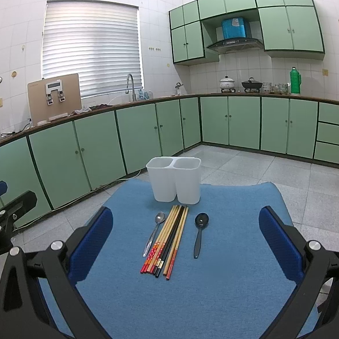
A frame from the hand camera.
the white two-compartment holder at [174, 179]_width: 14.4 cm
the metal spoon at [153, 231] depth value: 41.1 cm
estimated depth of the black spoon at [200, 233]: 39.7 cm
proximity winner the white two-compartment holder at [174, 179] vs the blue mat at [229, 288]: The blue mat
